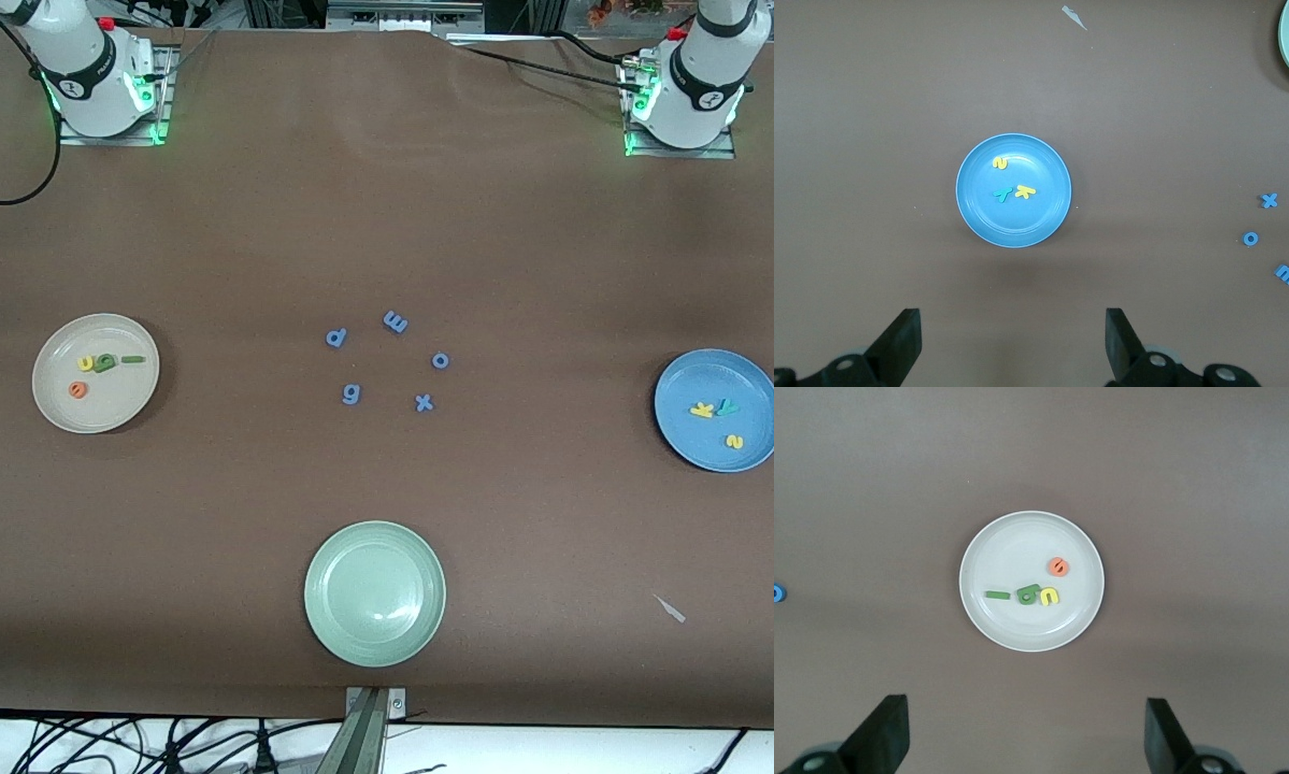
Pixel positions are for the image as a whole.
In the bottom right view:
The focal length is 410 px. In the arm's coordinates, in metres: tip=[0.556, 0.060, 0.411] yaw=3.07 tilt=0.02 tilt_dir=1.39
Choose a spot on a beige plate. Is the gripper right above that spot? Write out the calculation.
Beige plate: at (1014, 542)
Spot straight below the gripper: (1047, 562)
Error right in the image: about -0.045 m
Error up in the image: about 0.028 m
Image right, in the arm's axes = (cos(yaw), sin(yaw)) = (cos(3.07), sin(3.07)) = (-0.997, 0.072)
Image up, in the arm's axes = (-sin(yaw), cos(yaw)) = (-0.072, -0.997)
Move = error right * image right + error up * image up = -0.045 * (-0.997, 0.072) + 0.028 * (-0.072, -0.997) = (0.043, -0.031) m
Target = tip + move = (0.556, 0.060) + (0.043, -0.031) = (0.599, 0.029) m
Length of the move = sqrt(0.043^2 + (-0.031)^2) = 0.053 m
Lined up (within 0.02 m)? 0.053 >= 0.02, so no
